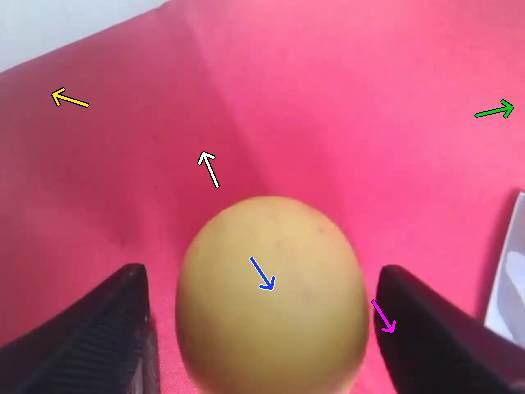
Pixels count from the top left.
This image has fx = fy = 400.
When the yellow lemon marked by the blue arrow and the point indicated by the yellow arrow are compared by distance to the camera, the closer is the yellow lemon marked by the blue arrow.
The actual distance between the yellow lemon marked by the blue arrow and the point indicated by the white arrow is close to 7.2 centimeters.
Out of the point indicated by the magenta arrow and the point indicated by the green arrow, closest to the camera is the point indicated by the magenta arrow.
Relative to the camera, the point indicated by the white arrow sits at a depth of 15.4 centimeters.
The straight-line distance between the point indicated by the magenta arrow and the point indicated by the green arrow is 10.4 centimeters.
